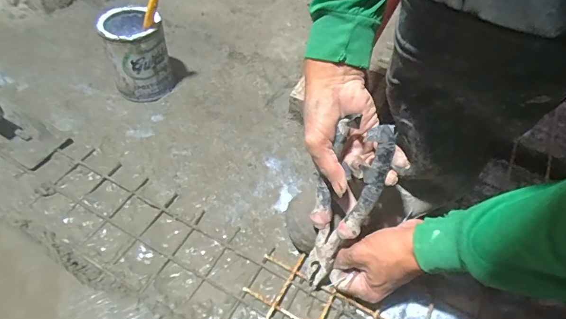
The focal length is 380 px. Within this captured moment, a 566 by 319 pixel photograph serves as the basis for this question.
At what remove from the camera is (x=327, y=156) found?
1.314 feet

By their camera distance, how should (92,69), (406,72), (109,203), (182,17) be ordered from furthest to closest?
1. (182,17)
2. (92,69)
3. (109,203)
4. (406,72)

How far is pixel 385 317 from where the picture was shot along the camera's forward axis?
0.47 metres

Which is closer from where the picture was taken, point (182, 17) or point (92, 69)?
point (92, 69)

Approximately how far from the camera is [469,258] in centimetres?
33.6

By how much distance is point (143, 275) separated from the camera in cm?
47.8

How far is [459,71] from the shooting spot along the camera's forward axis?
307mm

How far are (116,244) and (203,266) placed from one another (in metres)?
0.12

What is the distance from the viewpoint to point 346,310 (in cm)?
46.5

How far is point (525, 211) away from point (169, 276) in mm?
396

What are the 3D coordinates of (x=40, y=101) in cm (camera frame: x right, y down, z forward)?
(-42.6, -10.3, 65.9)

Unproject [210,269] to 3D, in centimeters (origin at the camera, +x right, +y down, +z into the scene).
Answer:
(-9.4, 14.2, 48.9)

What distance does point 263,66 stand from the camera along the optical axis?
781 mm

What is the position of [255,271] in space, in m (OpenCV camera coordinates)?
(-0.036, 0.145, 0.492)

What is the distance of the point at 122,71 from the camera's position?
25.00 inches

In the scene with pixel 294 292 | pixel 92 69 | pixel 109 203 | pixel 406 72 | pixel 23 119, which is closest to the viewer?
pixel 406 72

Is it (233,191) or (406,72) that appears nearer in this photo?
(406,72)

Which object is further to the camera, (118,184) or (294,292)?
(118,184)

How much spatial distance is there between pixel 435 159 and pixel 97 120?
0.55 m

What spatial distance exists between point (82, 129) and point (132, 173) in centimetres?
13.8

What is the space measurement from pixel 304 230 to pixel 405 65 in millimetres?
241

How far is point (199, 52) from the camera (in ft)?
2.60

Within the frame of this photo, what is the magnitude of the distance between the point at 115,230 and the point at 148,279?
0.09 meters
